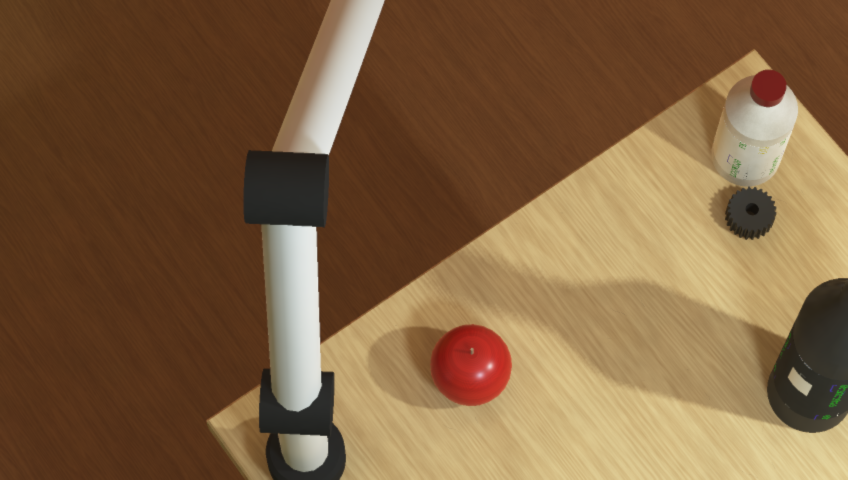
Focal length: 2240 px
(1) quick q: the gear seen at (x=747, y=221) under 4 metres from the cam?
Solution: yep
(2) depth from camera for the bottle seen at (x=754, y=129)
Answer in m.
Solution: 1.96 metres
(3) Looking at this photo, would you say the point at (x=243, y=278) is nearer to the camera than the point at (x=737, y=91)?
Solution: nope
